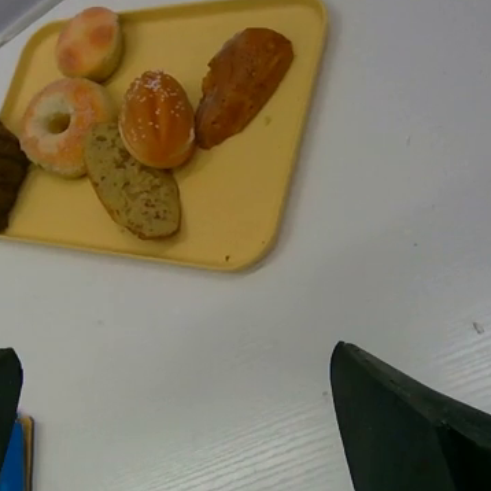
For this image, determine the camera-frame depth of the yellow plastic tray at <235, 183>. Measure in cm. Roughly 38.3 cm.
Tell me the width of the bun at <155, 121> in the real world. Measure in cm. Roughly 5.3 cm.
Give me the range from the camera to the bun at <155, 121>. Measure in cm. Roughly 37.1 cm.
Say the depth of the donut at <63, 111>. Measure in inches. Roughly 17.3 in.
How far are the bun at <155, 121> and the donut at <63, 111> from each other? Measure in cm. Roughly 10.9 cm.
